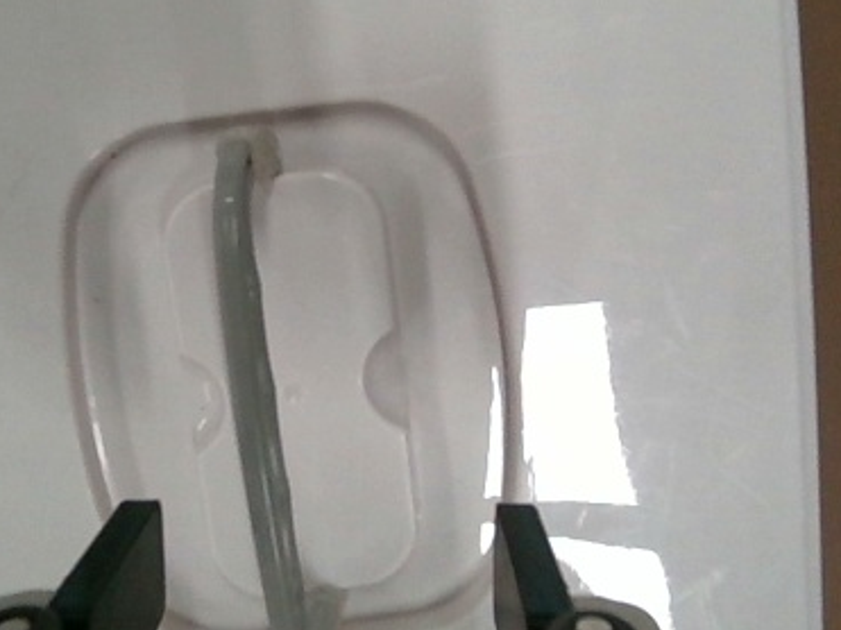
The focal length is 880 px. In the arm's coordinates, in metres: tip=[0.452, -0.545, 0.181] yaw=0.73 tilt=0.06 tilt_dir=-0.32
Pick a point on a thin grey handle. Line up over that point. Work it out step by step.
Thin grey handle: at (300, 615)
Going straight down, the gripper lands at: (330, 498)
Offset right in the picture ≈ -0.006 m
Offset up in the picture ≈ -0.014 m
Picture right, in the arm's axes = (cos(yaw), sin(yaw)) = (cos(0.73), sin(0.73)) = (0.745, 0.667)
Picture up, in the arm's axes = (-sin(yaw), cos(yaw)) = (-0.667, 0.745)
Move = offset right * picture right + offset up * picture up = -0.006 * (0.745, 0.667) + (-0.014) * (-0.667, 0.745) = (0.005, -0.014) m
New position = tip + move = (0.452, -0.545) + (0.005, -0.014) = (0.457, -0.559) m
Length of the move = sqrt(0.005^2 + (-0.014)^2) = 0.015 m
Lined up already (within 0.02 m)? 0.015 < 0.02, so yes
